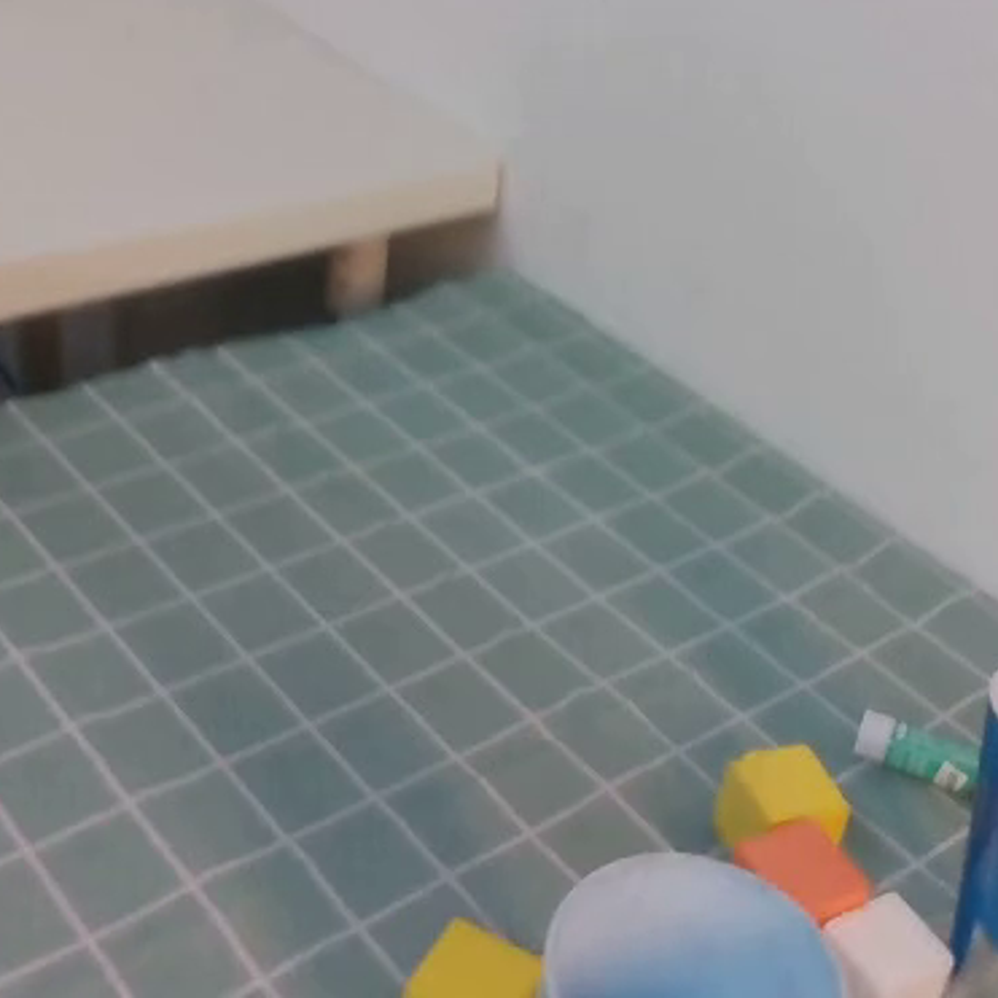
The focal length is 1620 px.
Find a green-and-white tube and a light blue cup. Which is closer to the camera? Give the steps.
Green-and-white tube: at (889, 741), depth ≈ 63.7 cm
Light blue cup: at (660, 924), depth ≈ 43.2 cm
Depths: 43.2 < 63.7
Closer: light blue cup
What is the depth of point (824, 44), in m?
0.74
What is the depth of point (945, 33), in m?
0.69
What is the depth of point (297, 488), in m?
0.75
